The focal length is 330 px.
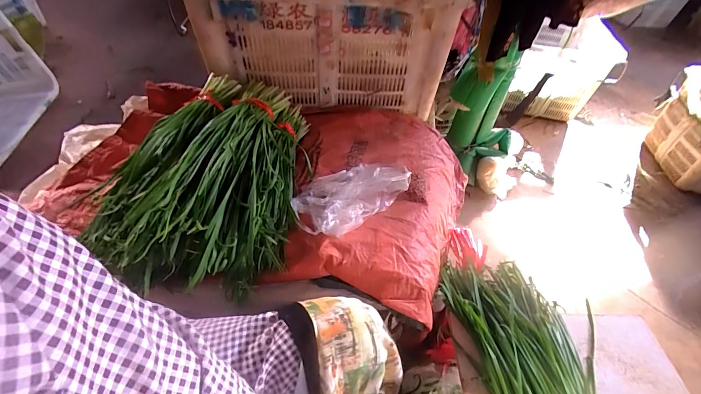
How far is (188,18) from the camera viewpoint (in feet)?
2.214

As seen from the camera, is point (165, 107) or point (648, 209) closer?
point (165, 107)

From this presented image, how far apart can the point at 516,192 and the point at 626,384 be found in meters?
0.958

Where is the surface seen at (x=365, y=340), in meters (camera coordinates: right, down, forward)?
(0.019, 0.190, 0.438)

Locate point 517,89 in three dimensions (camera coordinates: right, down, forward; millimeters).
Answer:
(882, -571, 1753)

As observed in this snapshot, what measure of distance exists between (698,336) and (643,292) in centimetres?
16.6

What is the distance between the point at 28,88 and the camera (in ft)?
4.602

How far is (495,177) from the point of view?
1.324 m

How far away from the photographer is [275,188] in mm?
589

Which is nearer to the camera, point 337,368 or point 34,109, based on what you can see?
point 337,368

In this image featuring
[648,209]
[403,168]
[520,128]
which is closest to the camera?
[403,168]

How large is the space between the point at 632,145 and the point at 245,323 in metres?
2.080

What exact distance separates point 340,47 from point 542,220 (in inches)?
42.80

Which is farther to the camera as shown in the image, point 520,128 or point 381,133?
point 520,128

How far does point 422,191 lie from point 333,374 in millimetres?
435

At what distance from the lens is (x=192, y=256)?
50.6 cm

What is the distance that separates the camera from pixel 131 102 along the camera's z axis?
2.742ft

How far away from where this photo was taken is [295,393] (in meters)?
0.419

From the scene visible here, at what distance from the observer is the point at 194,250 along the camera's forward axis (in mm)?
508

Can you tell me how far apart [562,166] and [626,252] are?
19.33 inches

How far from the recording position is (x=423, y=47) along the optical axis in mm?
847

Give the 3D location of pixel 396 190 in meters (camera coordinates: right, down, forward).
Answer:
(0.092, -0.012, 0.665)

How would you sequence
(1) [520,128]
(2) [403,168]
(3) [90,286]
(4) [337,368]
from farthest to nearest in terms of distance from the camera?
(1) [520,128] → (2) [403,168] → (4) [337,368] → (3) [90,286]
